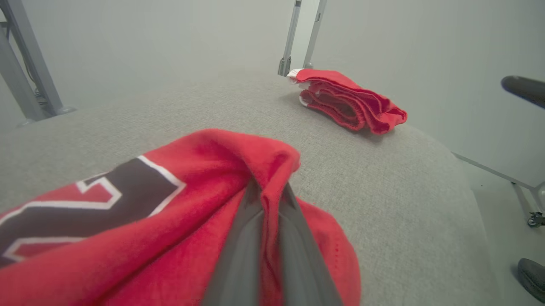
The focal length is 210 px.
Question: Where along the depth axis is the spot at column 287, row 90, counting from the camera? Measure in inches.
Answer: roughly 15.1 inches

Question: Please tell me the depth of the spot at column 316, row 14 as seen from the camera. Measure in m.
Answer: roughly 0.901 meters

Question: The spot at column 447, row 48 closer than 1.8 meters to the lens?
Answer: yes

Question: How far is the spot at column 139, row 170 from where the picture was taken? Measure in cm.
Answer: roughly 11.3 centimeters

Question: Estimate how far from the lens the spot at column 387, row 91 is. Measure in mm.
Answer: roughly 917 millimeters

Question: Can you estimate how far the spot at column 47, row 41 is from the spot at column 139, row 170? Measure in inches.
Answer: roughly 19.7 inches

